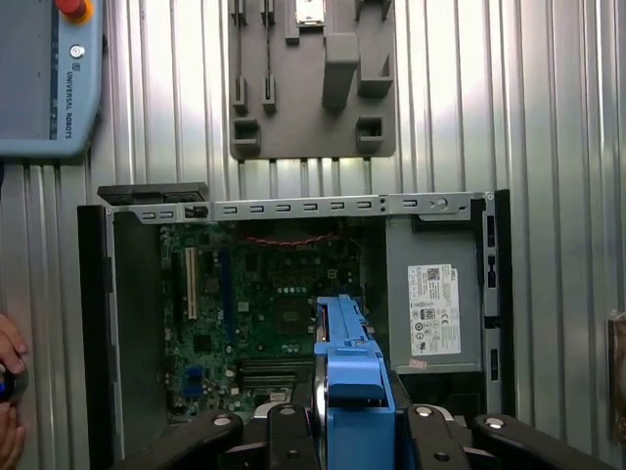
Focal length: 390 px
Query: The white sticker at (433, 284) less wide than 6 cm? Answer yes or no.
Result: yes
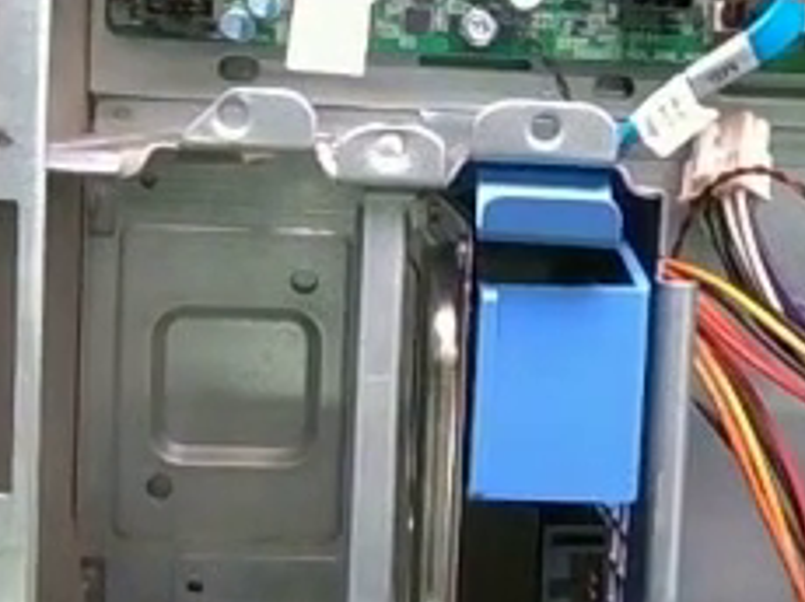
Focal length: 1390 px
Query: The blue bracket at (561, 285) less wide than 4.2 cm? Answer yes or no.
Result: yes
